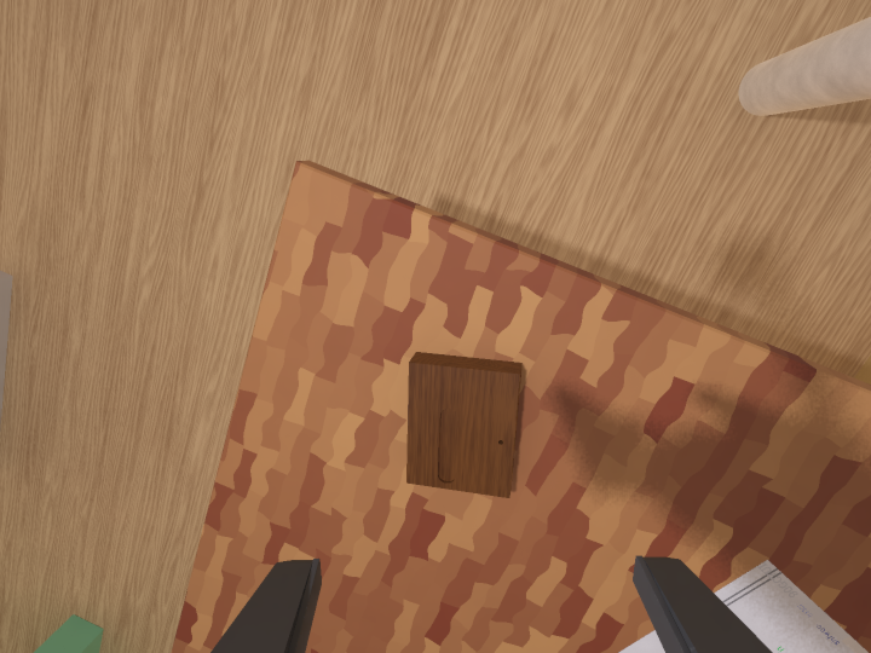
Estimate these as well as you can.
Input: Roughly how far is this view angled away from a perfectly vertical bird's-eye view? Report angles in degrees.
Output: Approximately 21 degrees.
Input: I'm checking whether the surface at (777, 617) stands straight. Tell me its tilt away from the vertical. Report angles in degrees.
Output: Approximately 90 degrees.
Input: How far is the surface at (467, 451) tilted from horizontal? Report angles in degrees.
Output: Approximately 0 degrees.
